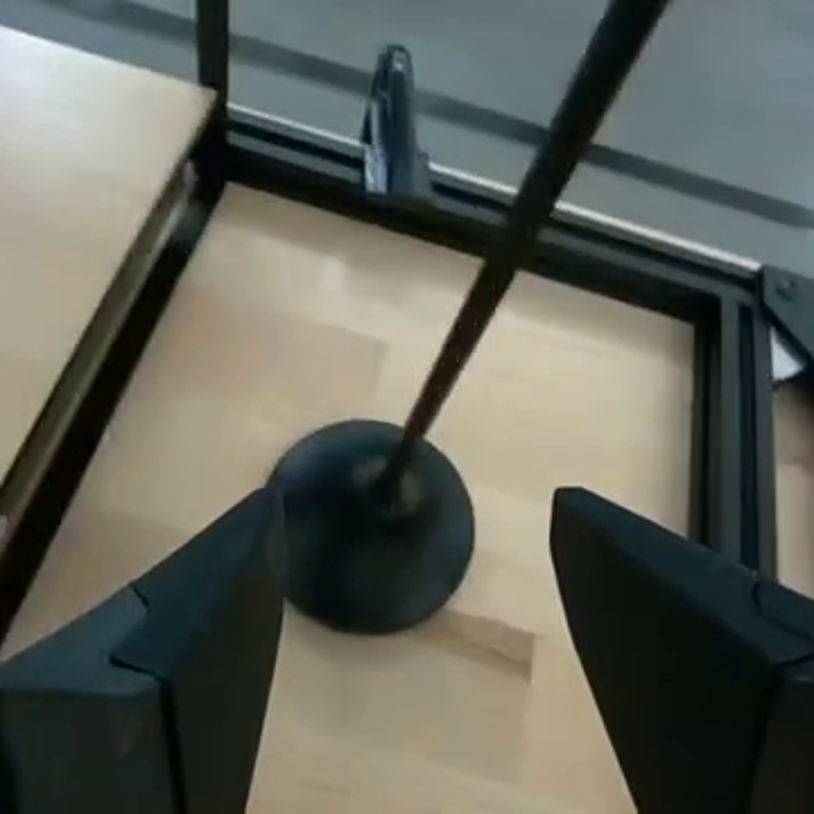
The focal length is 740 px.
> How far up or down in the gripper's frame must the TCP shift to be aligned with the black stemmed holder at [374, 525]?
The TCP, moving up or down in the gripper's own frame to center on the black stemmed holder at [374, 525], needs to go 2 in down.
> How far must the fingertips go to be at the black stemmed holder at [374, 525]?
About 5 in from the black stemmed holder at [374, 525].
